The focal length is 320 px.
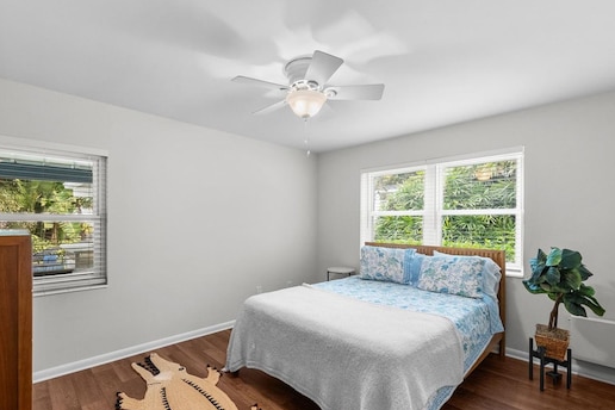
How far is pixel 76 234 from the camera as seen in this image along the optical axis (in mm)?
2889

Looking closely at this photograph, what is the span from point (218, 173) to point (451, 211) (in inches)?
109

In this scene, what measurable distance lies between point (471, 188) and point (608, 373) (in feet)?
6.46

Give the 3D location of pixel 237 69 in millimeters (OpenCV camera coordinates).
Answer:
(-508, -965, 2361)

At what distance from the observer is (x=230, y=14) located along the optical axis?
5.81 feet

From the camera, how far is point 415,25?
6.25 feet

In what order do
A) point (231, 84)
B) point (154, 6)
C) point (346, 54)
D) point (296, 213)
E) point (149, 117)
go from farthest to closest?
point (296, 213), point (149, 117), point (231, 84), point (346, 54), point (154, 6)

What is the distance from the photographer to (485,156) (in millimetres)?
3532

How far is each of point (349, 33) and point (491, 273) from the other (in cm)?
253

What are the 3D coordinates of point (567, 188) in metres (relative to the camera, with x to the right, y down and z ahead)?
(2.33, -0.13, 3.03)

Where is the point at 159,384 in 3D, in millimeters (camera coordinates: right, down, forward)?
(-1216, 1467, 2499)

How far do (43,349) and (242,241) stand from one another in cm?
222

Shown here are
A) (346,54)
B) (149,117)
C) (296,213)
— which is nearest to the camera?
(346,54)

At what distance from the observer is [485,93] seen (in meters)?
2.88

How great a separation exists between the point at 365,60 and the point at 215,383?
2710mm

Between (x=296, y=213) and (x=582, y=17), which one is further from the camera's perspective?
(x=296, y=213)

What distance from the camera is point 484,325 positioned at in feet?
9.00

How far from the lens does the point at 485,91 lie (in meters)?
2.83

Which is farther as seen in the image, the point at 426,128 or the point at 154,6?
the point at 426,128

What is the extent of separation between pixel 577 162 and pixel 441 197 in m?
1.25

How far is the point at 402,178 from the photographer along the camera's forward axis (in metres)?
4.33

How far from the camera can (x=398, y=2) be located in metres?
1.72

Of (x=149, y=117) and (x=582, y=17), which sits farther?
(x=149, y=117)
